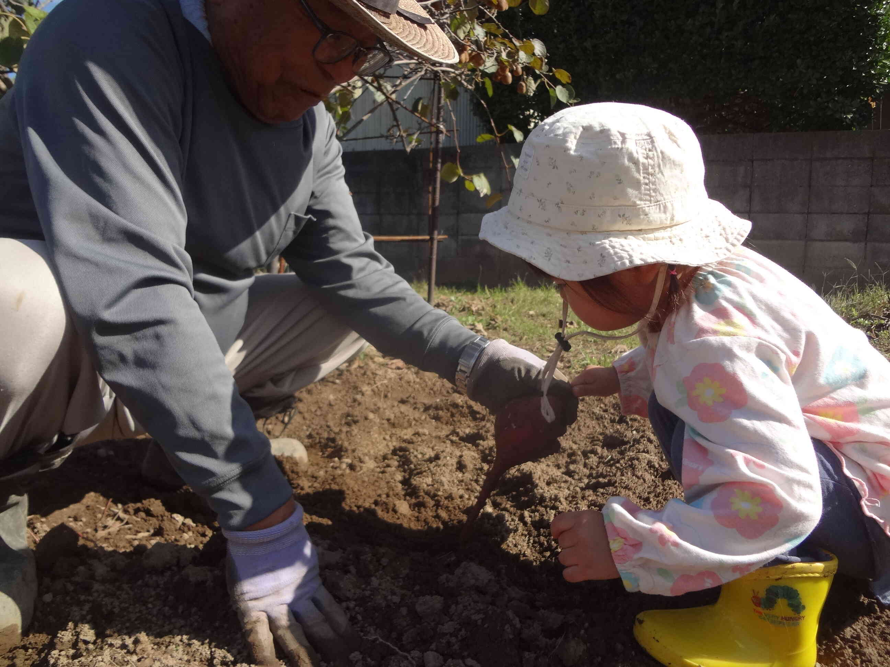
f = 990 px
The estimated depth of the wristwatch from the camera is 1199 mm.
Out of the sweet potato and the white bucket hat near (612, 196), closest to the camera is the white bucket hat.
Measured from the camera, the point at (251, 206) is 1136 mm away.
